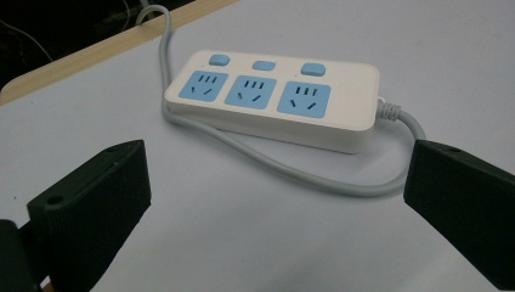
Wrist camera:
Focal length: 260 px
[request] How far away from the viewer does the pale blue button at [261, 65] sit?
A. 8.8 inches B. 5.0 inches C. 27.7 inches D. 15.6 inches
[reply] A.
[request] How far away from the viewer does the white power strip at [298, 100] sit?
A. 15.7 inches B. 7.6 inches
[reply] B.
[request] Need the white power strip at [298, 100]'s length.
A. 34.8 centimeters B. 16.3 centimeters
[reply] B.
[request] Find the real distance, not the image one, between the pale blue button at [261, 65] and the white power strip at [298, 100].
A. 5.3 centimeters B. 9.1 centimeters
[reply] A.
